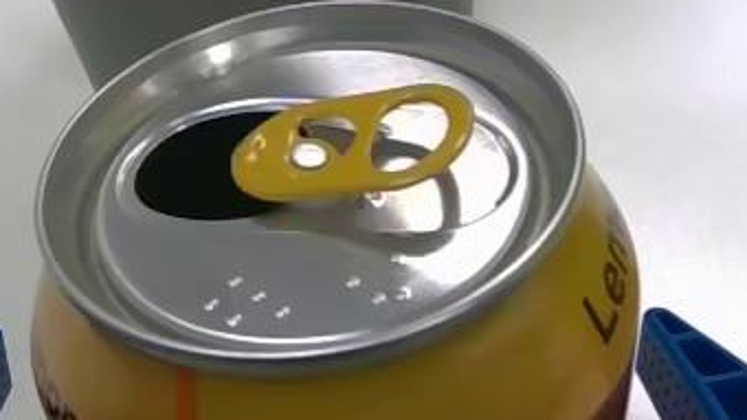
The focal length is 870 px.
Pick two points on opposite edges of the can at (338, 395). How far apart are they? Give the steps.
Physical size: about 5.9 cm
Edge pixels: (40, 395), (627, 395)
Size in pixels = 627 - 40 = 587 px
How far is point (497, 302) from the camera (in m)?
0.074
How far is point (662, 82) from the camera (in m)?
0.292
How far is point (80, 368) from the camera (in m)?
0.082
